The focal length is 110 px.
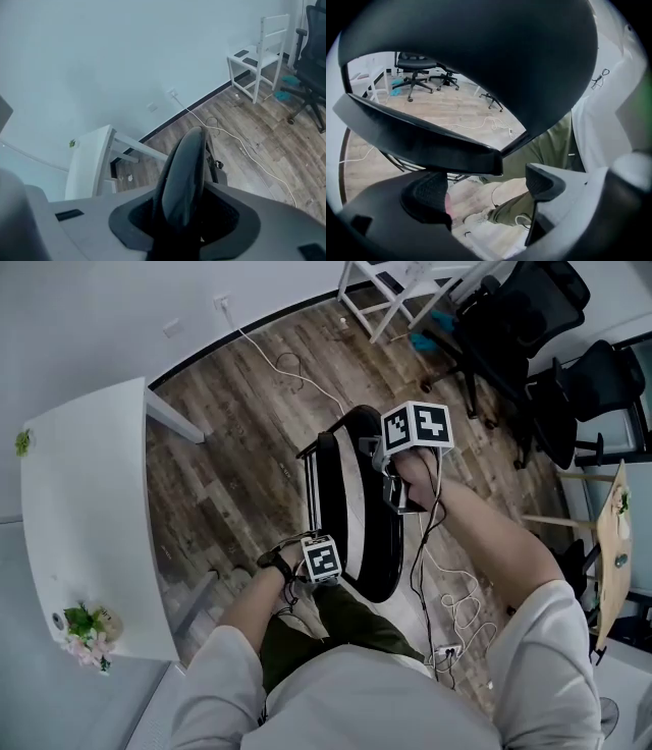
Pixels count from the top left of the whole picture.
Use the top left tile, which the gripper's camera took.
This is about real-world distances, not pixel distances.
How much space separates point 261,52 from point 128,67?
1011 millimetres

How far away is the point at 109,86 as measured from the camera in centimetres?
84.5

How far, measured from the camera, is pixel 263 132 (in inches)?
28.08

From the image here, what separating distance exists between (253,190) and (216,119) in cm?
79.2

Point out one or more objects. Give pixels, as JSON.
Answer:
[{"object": "thin black chair panel", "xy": [183, 156]}]

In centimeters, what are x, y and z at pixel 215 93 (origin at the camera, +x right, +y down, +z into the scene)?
(64.1, -46.5, 116.8)

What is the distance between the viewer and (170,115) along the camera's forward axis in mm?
1278

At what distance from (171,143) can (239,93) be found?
102.7 centimetres

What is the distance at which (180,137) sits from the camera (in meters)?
1.225

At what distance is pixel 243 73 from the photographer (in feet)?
3.278

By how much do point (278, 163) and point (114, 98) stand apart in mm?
1570

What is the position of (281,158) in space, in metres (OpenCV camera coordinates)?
(0.994, 0.259, 0.535)

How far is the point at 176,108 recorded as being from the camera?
1211 millimetres

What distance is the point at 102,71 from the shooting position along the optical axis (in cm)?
74.1

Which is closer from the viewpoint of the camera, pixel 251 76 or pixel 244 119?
pixel 244 119

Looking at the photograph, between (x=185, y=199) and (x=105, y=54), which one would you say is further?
(x=105, y=54)

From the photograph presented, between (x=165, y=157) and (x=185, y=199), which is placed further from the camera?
(x=165, y=157)

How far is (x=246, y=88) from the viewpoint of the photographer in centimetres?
92.7
